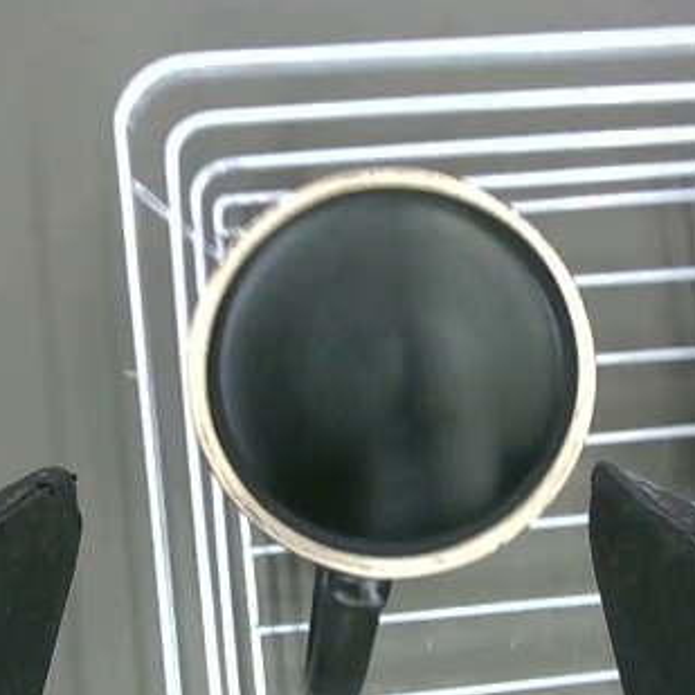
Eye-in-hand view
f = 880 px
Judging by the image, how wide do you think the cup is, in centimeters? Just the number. 10.1
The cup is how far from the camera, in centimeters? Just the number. 21.9
